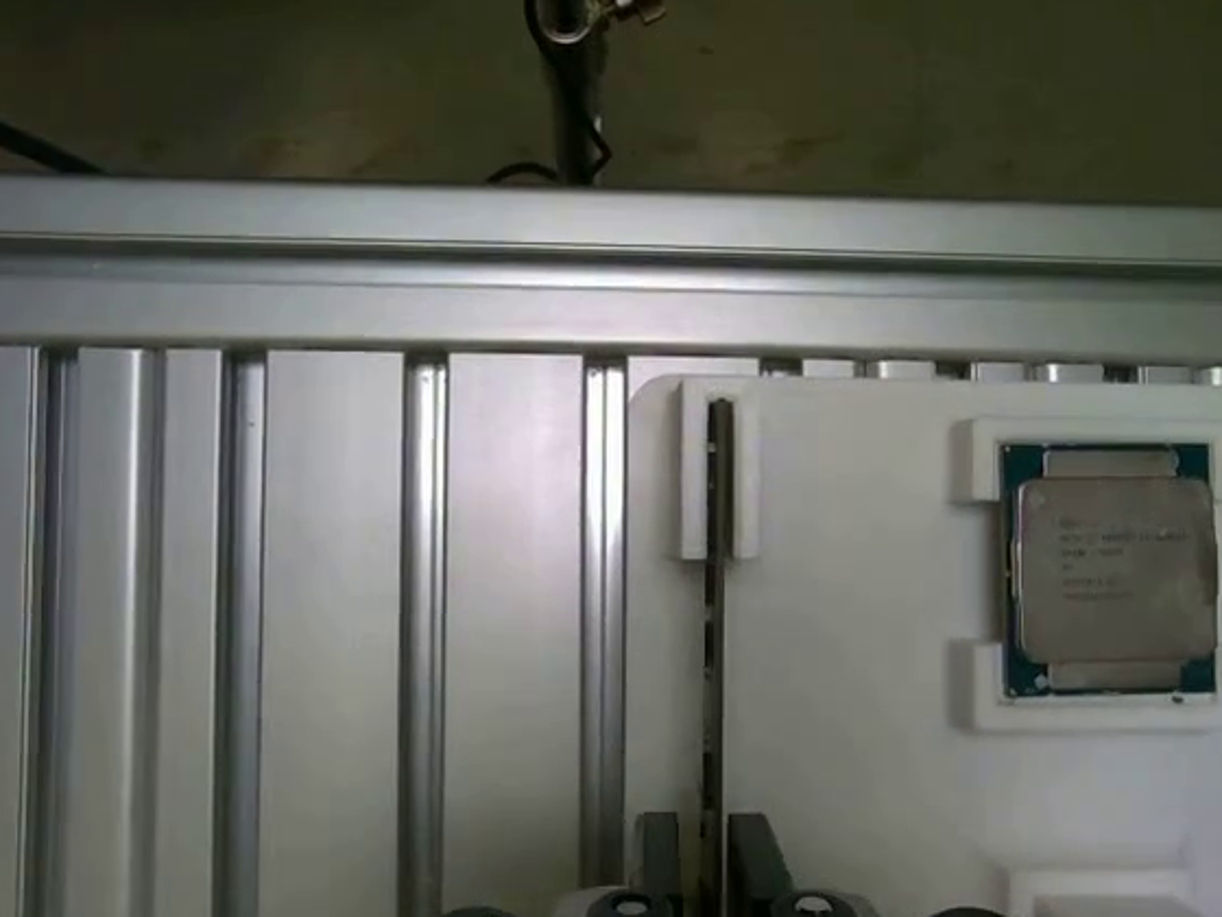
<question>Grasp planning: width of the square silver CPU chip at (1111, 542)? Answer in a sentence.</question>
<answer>The width of the square silver CPU chip at (1111, 542) is 0.043 metres.</answer>
